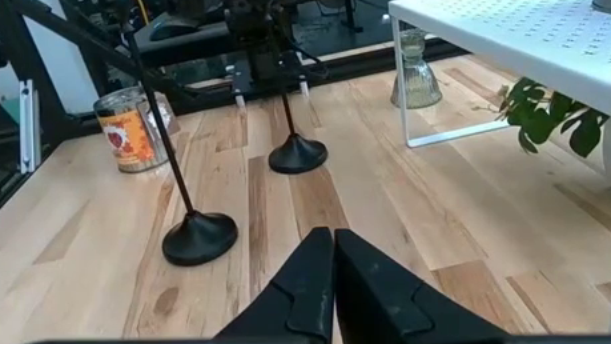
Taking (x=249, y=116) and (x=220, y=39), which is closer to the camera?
(x=249, y=116)

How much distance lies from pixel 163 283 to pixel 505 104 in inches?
13.54

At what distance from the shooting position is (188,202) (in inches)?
14.92

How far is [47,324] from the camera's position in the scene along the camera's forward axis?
33.7cm

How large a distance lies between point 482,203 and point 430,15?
0.541ft

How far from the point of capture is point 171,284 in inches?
13.99

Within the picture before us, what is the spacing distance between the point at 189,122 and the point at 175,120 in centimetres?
3.1

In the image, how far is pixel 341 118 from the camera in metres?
0.594

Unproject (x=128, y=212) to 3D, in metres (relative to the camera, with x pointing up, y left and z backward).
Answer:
(-0.045, 0.195, -0.469)

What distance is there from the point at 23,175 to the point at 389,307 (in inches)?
27.04

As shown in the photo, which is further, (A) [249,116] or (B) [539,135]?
(A) [249,116]

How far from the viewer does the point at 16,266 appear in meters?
0.415

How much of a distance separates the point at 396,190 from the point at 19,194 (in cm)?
48.5

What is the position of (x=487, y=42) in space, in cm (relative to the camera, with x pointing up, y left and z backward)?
(7.7, -10.8, -25.8)

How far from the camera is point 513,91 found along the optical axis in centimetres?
39.6

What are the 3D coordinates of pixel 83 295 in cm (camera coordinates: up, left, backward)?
(-10.5, 19.0, -36.2)

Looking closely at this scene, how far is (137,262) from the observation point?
1.279ft

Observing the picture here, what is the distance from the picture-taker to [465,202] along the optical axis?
385mm

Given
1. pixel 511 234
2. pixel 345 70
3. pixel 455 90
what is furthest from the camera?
pixel 345 70

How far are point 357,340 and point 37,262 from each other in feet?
1.433

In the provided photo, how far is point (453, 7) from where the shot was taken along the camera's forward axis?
0.342 meters

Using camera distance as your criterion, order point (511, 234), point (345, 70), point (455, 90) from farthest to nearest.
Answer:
point (345, 70)
point (455, 90)
point (511, 234)

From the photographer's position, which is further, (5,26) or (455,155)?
(5,26)
